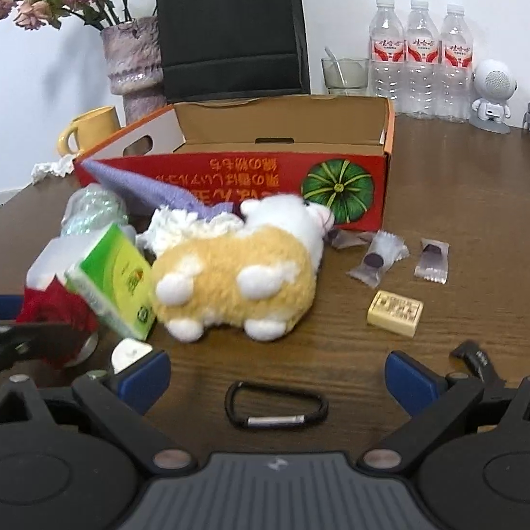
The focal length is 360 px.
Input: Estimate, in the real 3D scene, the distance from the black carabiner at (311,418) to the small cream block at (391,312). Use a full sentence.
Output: The small cream block at (391,312) lies at a distance from the black carabiner at (311,418) of about 8.2 centimetres.
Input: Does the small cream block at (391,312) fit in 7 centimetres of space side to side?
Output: Yes
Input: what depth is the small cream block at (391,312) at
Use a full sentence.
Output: Relative to the camera, the small cream block at (391,312) sits at a depth of 21.0 centimetres.
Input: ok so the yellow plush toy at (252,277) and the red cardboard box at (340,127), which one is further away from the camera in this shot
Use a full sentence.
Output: Given the yellow plush toy at (252,277) and the red cardboard box at (340,127), the farther one from the lens is the red cardboard box.
